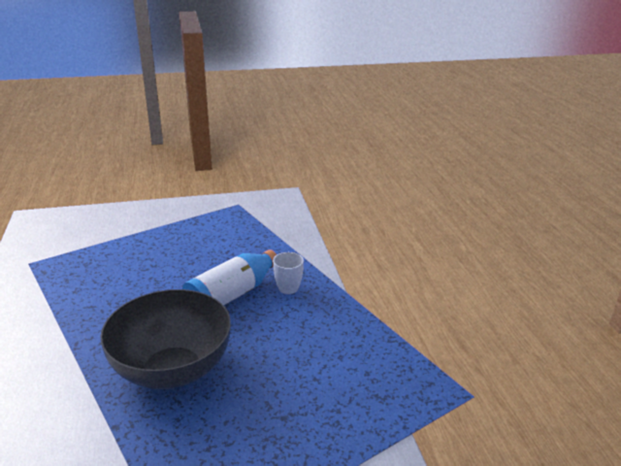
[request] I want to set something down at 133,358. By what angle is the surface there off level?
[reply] 38 degrees
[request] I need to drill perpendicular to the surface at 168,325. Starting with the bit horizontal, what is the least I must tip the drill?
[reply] 44 degrees
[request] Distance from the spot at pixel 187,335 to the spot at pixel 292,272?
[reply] 19.5 cm
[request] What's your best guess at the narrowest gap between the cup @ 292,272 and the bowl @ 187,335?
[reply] 13.9 cm
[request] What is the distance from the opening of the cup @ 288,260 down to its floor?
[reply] 5.5 cm
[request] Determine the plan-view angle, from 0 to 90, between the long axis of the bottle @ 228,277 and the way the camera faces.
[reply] 43 degrees
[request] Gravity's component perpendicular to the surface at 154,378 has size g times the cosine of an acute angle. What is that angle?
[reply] 82 degrees
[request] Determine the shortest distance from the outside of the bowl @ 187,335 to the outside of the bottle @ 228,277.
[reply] 2.2 cm
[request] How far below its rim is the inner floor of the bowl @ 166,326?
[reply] 7.0 cm
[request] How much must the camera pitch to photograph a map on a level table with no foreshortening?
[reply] 60 degrees
